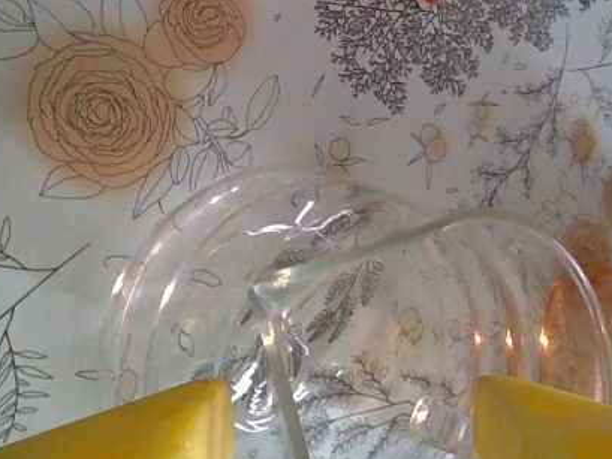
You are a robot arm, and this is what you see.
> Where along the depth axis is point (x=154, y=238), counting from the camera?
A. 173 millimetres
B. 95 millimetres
A
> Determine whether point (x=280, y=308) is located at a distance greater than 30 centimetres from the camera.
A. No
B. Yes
A
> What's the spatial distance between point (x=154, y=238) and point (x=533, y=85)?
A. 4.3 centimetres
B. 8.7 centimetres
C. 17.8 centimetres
C
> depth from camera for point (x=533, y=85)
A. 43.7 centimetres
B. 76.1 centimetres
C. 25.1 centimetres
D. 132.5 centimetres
C
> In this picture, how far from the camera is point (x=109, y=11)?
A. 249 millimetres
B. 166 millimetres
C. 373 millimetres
B
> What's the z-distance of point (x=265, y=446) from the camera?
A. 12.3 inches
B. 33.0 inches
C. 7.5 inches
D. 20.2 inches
C
